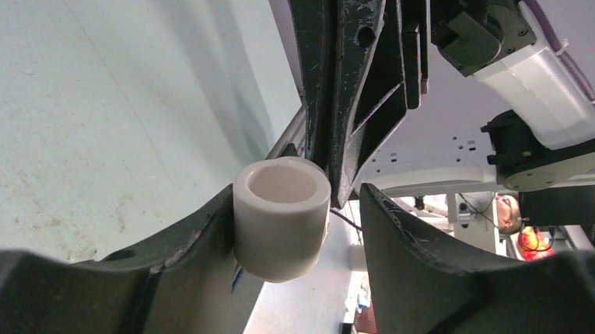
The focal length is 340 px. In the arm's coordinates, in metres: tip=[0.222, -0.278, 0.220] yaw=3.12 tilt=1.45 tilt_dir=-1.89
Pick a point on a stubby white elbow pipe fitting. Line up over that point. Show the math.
Stubby white elbow pipe fitting: pixel (281, 186)
Spot straight below the gripper: (15, 219)
Gap right in the picture ≈ -0.026 m (measured in the arm's xy plane; from this camera angle, the point appears right of the landing spot)
Gap up in the picture ≈ -0.006 m (measured in the arm's xy plane; from this camera angle, the point appears above the landing spot)
Picture right, in the arm's axes = (cos(yaw), sin(yaw)) = (cos(3.12), sin(3.12)) = (-1.000, 0.022)
Picture up, in the arm's axes = (-sin(yaw), cos(yaw)) = (-0.022, -1.000)
Move = gap right × picture right + gap up × picture up = -0.026 × (-1.000, 0.022) + (-0.006) × (-0.022, -1.000) = (0.026, 0.005) m
Target = tip + move = (0.222, -0.278) + (0.026, 0.005) = (0.248, -0.273) m
Length of the move = √(0.026² + 0.005²) = 0.026 m
Lined up before the move (within 0.02 m)? 0.026 ≥ 0.02, so no
